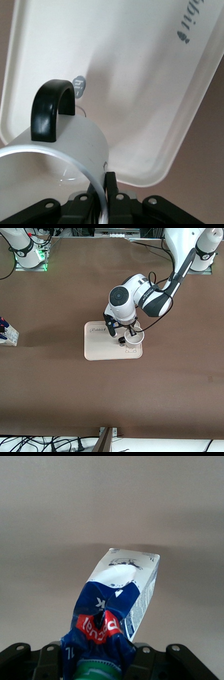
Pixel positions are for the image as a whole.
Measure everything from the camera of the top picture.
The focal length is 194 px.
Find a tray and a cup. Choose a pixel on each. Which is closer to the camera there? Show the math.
Tray: pixel (155, 88), depth: about 23.3 cm
Cup: pixel (63, 147), depth: about 11.8 cm
Comparison: 11.8 < 23.3
Closer: cup
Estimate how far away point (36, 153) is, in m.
0.185
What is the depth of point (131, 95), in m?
0.236
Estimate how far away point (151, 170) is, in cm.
26.3
